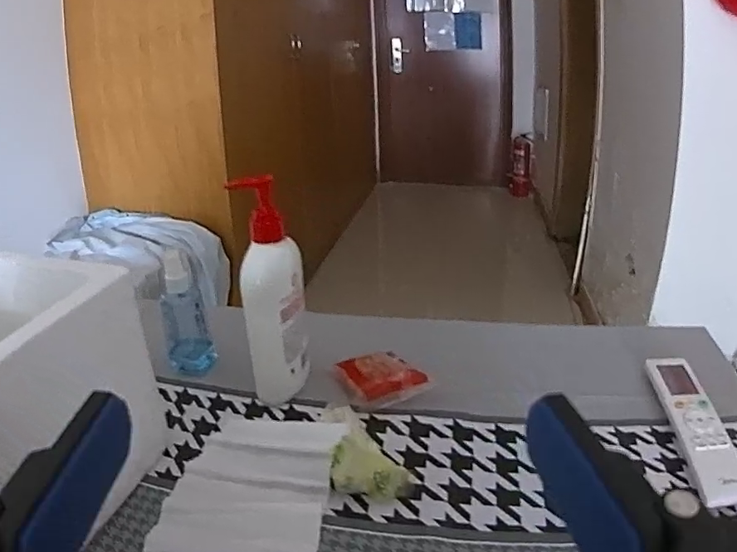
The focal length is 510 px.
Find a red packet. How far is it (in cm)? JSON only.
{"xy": [379, 376], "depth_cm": 43.4}
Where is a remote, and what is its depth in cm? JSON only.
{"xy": [699, 428], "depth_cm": 31.9}
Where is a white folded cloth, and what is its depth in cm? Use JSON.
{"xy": [247, 495], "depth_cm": 33.8}
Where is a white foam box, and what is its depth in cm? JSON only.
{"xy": [11, 354], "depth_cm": 23.6}
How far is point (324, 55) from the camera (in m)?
2.42
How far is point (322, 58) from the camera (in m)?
2.39
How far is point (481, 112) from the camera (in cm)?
358.4
